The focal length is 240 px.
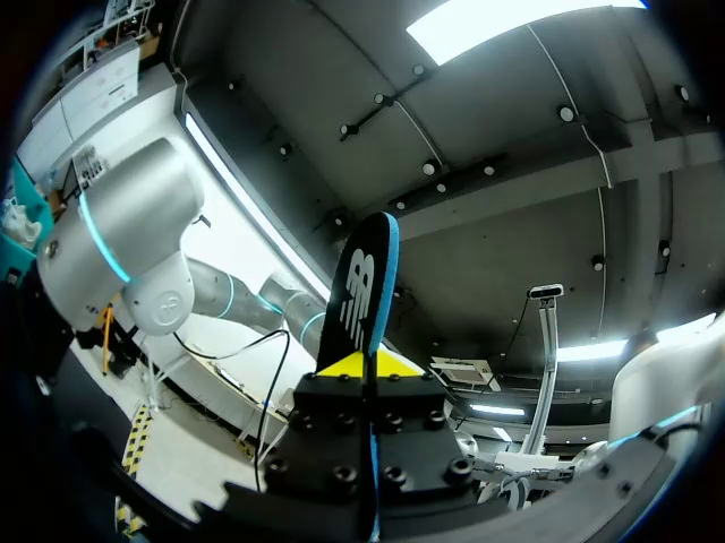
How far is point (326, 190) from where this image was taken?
10.185 ft

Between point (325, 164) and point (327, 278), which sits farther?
point (327, 278)

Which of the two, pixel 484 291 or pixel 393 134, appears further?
pixel 484 291

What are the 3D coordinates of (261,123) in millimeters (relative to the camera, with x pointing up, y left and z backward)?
(1978, 1544, -2684)

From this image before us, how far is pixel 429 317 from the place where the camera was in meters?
3.804

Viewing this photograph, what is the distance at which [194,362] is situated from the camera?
6.902 feet

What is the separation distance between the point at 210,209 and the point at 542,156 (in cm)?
366.2

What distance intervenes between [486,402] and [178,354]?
17.345 feet

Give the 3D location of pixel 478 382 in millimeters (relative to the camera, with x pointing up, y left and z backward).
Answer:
(-1978, -1788, -3303)

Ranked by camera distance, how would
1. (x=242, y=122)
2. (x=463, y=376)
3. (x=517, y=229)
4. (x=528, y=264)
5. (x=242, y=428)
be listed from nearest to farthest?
1. (x=517, y=229)
2. (x=528, y=264)
3. (x=242, y=428)
4. (x=242, y=122)
5. (x=463, y=376)

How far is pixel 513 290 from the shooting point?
246.1cm

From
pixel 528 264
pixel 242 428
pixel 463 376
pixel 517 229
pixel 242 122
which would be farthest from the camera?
pixel 463 376

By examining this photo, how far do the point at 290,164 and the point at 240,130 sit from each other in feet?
3.068

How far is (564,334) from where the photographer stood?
2.285 m

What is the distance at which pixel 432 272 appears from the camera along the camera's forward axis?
3.116 meters

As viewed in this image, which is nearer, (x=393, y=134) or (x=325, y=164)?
(x=393, y=134)

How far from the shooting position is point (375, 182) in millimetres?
2572

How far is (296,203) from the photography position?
121.54 inches

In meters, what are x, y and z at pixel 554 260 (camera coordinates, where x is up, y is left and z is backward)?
(0.031, -1.872, -1.901)

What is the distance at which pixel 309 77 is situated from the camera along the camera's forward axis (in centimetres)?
195.8

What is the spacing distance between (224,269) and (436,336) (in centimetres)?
358.0

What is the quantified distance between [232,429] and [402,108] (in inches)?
168.27

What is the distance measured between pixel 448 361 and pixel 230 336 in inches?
124.04
